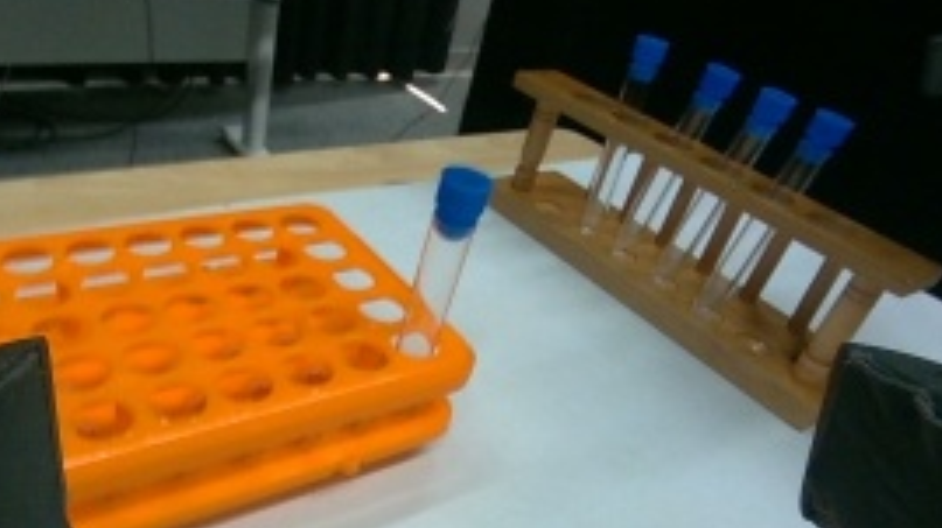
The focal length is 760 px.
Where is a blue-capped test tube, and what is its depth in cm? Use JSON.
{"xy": [653, 47], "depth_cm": 39.5}
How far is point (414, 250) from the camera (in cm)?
43.3
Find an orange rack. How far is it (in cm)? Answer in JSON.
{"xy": [218, 316], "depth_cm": 26.9}
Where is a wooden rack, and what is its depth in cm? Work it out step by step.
Position in the image: (772, 347)
Edges: (651, 324), (733, 166)
Size in pixels = √((733 − 651)² + (324 − 166)²) = 178 px
Actual size ≈ 8.9 cm
Depth = focal length × actual size / size in pixels = 760 × 8.9 / 178 = 38.0 cm
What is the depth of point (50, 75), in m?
2.055
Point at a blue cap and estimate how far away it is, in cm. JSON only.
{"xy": [467, 187], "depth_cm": 22.9}
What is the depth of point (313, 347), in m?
0.263
